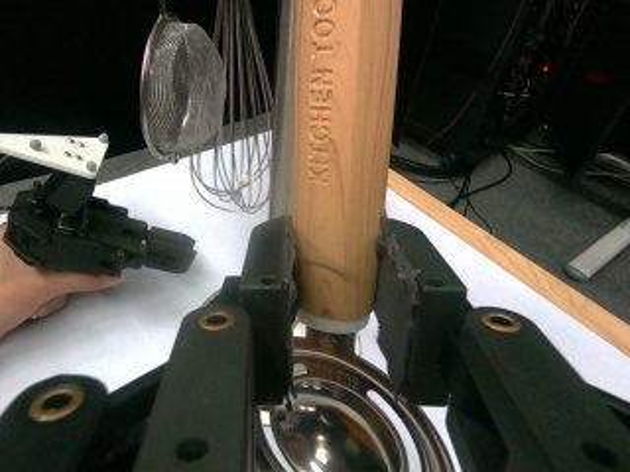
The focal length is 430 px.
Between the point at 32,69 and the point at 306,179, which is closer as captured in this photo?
the point at 306,179

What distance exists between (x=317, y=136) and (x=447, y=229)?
1.523 ft

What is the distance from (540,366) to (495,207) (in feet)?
5.518

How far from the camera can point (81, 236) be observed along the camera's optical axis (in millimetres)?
303

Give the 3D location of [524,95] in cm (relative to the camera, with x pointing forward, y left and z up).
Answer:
(171.9, -82.0, 55.3)

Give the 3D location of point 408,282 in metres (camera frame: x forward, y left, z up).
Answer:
(0.080, -0.017, -0.009)

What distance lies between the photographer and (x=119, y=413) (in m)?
0.060

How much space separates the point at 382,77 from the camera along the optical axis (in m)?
0.089

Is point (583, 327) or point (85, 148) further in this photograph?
point (583, 327)

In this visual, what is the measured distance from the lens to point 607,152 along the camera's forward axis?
1.855 metres

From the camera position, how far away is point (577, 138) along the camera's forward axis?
5.300 ft

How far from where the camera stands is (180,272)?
1.178 ft

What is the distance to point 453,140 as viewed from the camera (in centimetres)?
164.6

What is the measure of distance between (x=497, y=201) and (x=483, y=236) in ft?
4.016

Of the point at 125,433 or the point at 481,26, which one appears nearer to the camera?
the point at 125,433

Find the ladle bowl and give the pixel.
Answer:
[337,433]

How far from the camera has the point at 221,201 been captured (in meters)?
0.500

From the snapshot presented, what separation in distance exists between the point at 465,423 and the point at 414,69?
1468 mm
